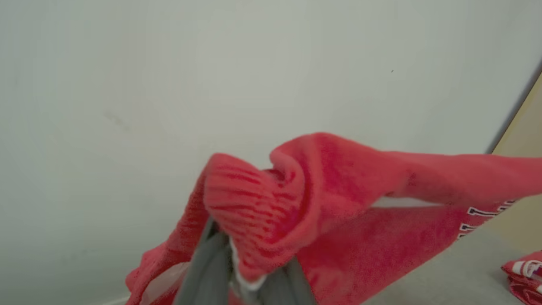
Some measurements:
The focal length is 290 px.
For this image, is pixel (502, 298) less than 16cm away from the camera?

No

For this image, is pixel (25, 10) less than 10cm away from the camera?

No

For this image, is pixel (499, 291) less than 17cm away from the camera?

No

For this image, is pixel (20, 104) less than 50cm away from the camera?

Yes

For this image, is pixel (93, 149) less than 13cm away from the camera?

No

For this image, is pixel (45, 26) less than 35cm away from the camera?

Yes

